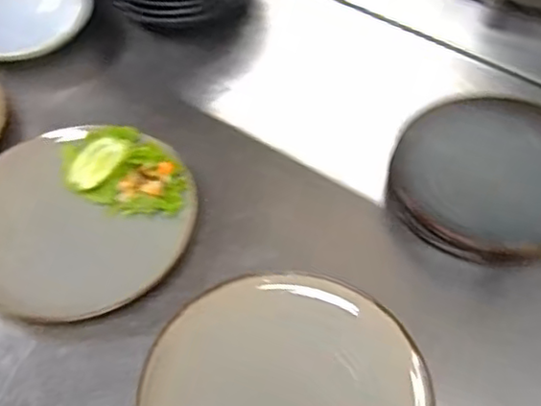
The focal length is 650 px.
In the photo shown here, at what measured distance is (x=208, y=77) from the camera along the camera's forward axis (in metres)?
0.956

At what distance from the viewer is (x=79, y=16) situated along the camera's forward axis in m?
0.905

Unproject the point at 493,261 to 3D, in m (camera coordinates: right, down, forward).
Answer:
(0.239, 0.063, 0.703)

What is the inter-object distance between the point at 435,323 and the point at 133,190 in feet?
1.181

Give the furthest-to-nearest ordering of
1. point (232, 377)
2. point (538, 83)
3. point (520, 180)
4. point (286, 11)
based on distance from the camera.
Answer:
point (286, 11)
point (538, 83)
point (520, 180)
point (232, 377)

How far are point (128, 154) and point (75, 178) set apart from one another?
2.59 inches

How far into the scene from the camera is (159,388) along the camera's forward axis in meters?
0.605

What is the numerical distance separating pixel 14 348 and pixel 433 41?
2.253 ft

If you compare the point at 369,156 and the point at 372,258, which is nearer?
the point at 372,258

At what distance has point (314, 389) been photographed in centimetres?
61.2

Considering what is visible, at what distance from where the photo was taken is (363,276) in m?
0.712

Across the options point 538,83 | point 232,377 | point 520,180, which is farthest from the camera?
point 538,83

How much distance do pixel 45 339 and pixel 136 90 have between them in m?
0.403

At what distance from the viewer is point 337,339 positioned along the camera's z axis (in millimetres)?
630

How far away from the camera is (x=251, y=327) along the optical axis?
641 mm

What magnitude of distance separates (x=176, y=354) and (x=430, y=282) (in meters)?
0.283

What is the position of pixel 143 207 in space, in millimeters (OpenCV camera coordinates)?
(-141, 6, 725)

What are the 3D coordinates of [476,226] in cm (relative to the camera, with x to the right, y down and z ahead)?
(22.3, 2.7, 71.3)

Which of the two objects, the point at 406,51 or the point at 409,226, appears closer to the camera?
the point at 409,226

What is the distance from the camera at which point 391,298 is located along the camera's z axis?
69.6cm

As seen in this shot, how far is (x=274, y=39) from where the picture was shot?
100.0 centimetres

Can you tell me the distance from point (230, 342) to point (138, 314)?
10.4cm

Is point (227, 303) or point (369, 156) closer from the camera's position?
point (227, 303)
